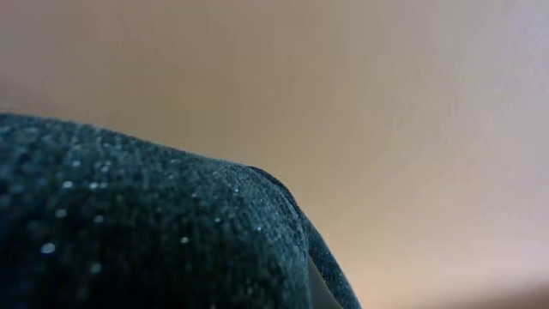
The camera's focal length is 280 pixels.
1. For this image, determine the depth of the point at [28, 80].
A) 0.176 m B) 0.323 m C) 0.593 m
A
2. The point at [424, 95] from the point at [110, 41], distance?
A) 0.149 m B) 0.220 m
B
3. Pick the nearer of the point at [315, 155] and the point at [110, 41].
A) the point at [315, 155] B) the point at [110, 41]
B
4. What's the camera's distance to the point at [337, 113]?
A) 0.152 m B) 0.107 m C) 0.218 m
C
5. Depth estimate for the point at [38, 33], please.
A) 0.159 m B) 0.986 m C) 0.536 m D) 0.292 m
A
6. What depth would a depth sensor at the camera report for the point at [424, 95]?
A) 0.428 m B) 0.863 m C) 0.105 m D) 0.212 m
D
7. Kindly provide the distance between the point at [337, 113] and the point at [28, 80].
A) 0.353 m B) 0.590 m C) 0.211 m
C
